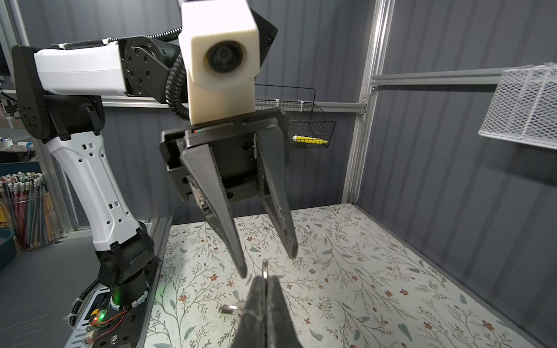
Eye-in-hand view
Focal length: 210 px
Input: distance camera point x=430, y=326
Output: About 0.447 meters.
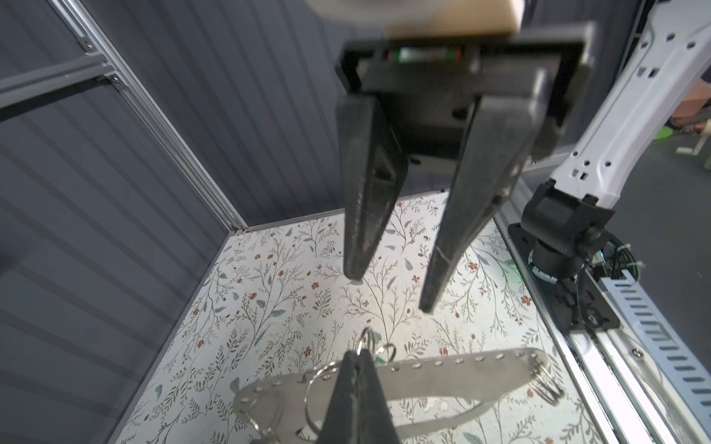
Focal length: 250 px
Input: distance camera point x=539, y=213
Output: About 0.332 meters.
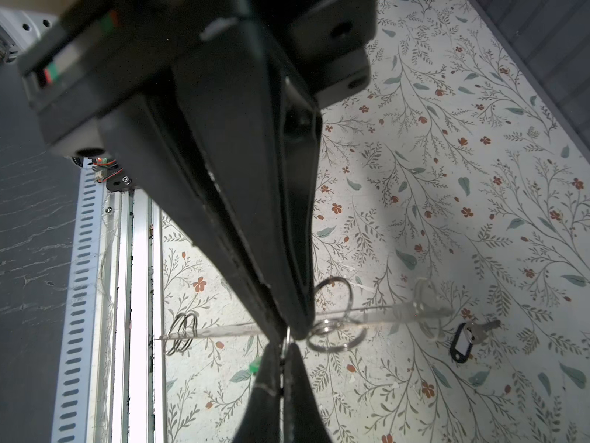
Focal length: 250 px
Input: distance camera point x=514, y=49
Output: About 0.551 meters.
